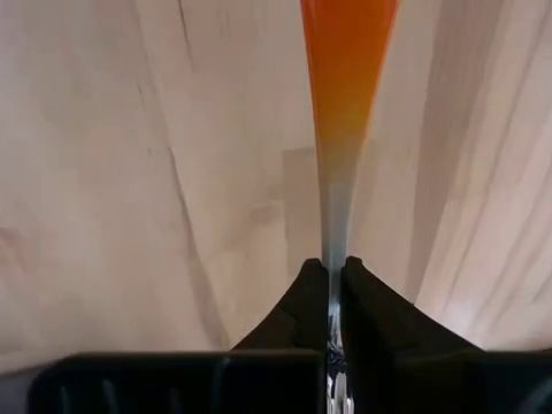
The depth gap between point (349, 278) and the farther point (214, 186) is 86 millimeters.
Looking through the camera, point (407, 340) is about 60 millimeters away.
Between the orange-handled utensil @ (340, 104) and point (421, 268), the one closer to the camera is the orange-handled utensil @ (340, 104).
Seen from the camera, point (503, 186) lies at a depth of 215 millimeters.
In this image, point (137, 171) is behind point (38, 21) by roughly 39 millimeters.
